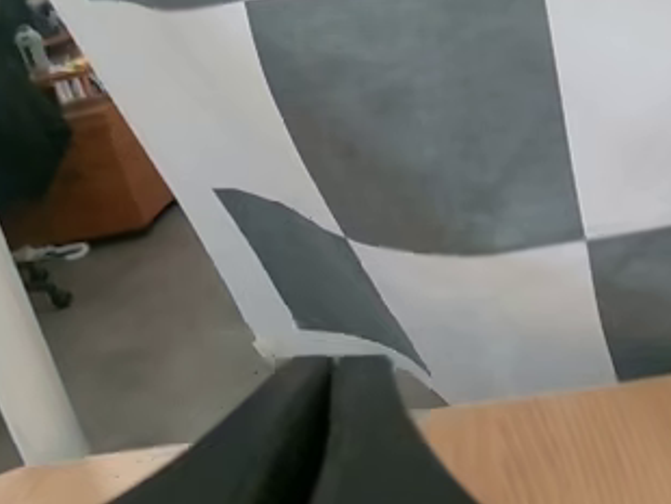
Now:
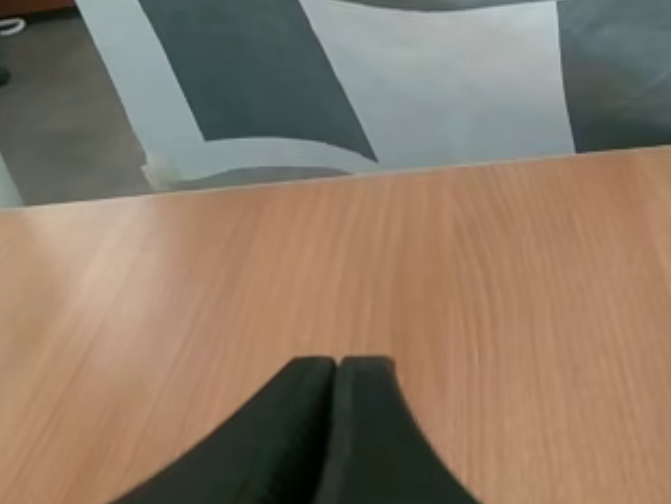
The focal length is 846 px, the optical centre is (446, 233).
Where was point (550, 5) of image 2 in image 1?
[581, 245]
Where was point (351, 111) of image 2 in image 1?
[398, 350]
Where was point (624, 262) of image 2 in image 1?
out of view
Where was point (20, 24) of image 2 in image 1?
[84, 248]
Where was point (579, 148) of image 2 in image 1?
[619, 376]
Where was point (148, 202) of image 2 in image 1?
hidden
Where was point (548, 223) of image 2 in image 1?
[594, 459]
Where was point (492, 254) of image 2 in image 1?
[541, 494]
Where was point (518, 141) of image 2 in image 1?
[560, 372]
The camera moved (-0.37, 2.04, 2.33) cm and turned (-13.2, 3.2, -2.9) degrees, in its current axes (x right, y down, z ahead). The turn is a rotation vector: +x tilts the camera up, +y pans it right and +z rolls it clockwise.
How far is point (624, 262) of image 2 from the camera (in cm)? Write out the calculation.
Same point in image 1: out of view, so can't triangulate
Depth by eye ~ 36.2 cm
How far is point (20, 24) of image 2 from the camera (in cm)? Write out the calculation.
Same point in image 1: (84, 248)
Lens distortion: small
Corrected for the turn = (84, 248) rotated by (13.2, -3.2, 2.9) degrees = (21, 27)
Shift in y = 27 - 24 = 3 px, too small to triangulate
Depth by eye ~ 320.2 cm
